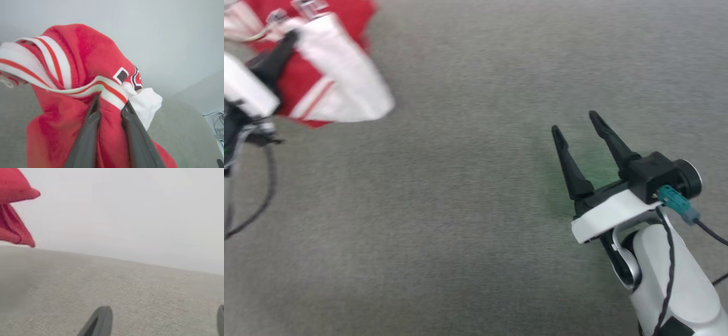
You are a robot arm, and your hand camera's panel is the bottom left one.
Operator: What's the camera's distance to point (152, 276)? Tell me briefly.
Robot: The depth is 0.344 m.
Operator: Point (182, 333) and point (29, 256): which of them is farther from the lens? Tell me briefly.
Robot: Point (29, 256) sits farther back.
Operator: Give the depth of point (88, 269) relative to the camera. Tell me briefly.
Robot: Its depth is about 0.391 m.
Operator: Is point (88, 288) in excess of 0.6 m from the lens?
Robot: no
